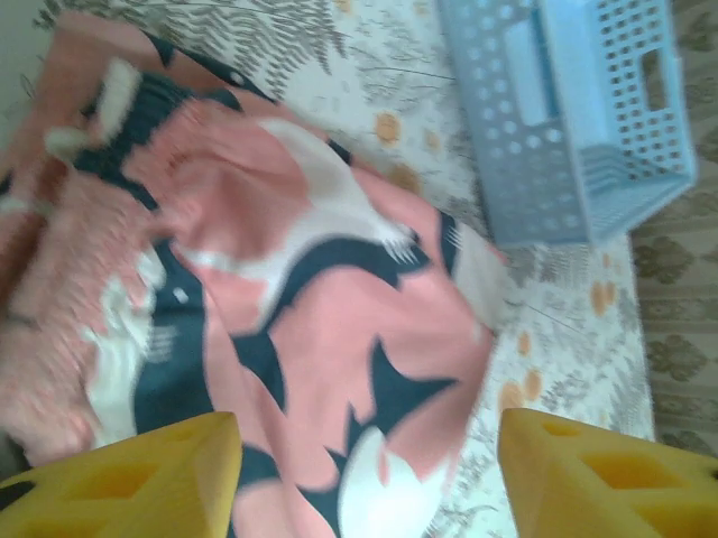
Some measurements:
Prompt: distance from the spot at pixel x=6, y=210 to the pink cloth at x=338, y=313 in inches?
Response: approx 4.7 inches

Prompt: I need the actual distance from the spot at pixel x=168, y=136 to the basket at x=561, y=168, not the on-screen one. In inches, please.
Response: Just about 9.8 inches.

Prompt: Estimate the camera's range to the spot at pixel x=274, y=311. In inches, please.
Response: Its depth is about 7.0 inches.

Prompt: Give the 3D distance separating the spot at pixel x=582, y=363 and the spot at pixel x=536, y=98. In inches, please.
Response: My estimate is 11.6 inches.

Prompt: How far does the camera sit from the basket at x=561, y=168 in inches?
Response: It's 11.5 inches away.

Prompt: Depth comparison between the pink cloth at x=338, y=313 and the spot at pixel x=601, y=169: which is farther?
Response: The spot at pixel x=601, y=169 is further.

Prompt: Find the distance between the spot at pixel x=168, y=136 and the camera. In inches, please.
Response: That's 5.8 inches.

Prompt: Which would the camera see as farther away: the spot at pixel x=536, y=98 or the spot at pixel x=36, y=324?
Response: The spot at pixel x=536, y=98, by depth.

